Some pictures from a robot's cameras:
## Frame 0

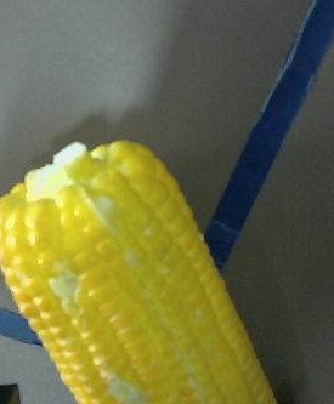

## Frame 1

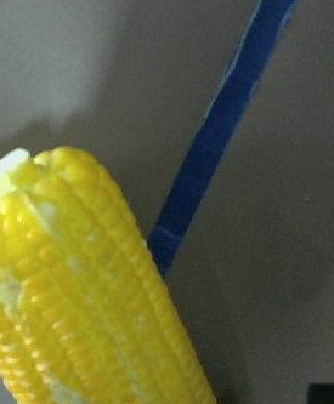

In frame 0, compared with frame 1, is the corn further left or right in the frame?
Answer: right
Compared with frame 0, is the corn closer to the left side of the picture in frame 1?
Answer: yes
